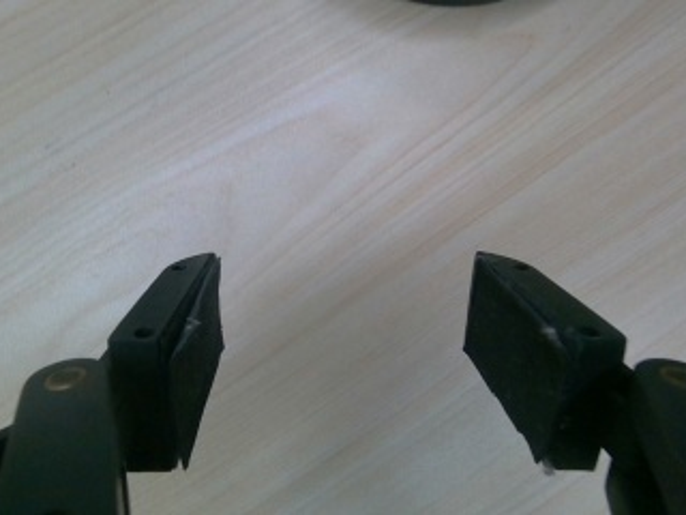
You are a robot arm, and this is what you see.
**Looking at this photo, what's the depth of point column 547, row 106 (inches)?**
Point column 547, row 106 sits about 7.5 in away.

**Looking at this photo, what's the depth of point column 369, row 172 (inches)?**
Point column 369, row 172 sits about 7.1 in away.

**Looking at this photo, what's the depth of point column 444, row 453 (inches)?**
Point column 444, row 453 sits about 7.4 in away.

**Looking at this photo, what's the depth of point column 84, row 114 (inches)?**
Point column 84, row 114 sits about 6.4 in away.

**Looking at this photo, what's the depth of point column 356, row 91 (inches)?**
Point column 356, row 91 sits about 7.0 in away.

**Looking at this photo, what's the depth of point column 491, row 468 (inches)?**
Point column 491, row 468 sits about 7.6 in away.

